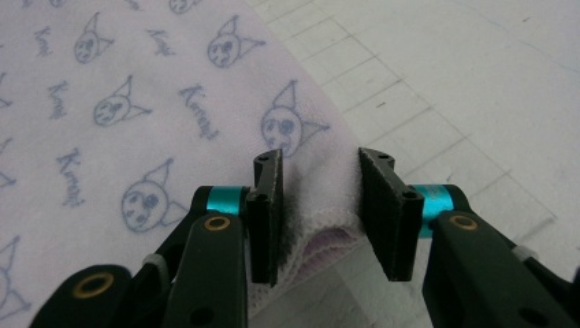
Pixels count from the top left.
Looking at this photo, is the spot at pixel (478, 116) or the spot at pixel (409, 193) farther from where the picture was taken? spot at pixel (478, 116)
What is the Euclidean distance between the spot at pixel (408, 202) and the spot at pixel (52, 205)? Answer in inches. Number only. 5.1
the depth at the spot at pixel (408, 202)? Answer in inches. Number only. 2.7
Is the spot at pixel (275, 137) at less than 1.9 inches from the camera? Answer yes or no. No.
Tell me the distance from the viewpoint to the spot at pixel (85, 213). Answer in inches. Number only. 4.4
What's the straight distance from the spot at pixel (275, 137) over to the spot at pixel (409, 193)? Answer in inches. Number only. 2.2
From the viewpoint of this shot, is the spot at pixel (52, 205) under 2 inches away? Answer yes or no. No.
